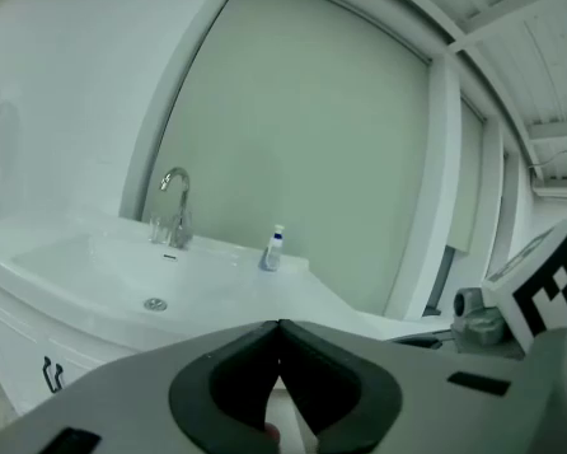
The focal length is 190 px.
(1) At what distance from the camera does the surface at <243, 146> appear?
(A) 80.4cm
(B) 51.3cm
(C) 126.1cm
Solution: (A) 80.4cm
(2) How far is the surface at <126, 234> from where the picture was taken?
(A) 28.8cm
(B) 52.5cm
Solution: (B) 52.5cm
(3) what depth is the surface at <412, 291> at
(A) 103.7cm
(B) 194.9cm
Solution: (A) 103.7cm
(4) The surface at <145, 87> from the surface at <243, 146>, distance?
(A) 46.6cm
(B) 74.1cm
Solution: (A) 46.6cm
(5) Find the real distance, not the image one, between the surface at <314, 285> and the surface at <219, 122>.
(A) 76.8cm
(B) 112.3cm
Solution: (A) 76.8cm
(6) Which one is more distant from the lens: the surface at <314, 285> or the surface at <219, 122>?
(A) the surface at <314, 285>
(B) the surface at <219, 122>
Solution: (B) the surface at <219, 122>
